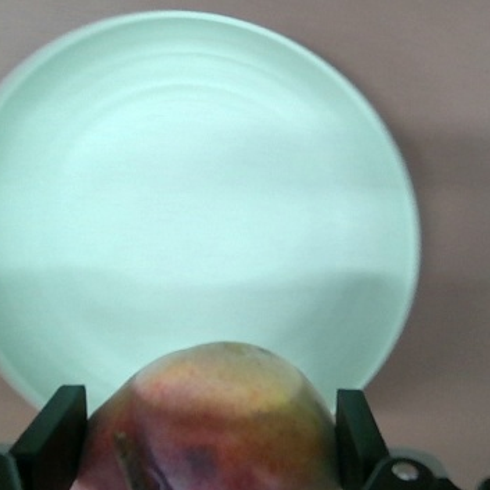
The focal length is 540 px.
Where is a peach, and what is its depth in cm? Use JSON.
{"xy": [226, 426], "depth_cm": 13.0}
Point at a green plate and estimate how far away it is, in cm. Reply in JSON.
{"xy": [174, 182], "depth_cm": 27.4}
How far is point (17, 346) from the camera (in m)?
0.28
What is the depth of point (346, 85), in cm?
24.4
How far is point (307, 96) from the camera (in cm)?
25.7
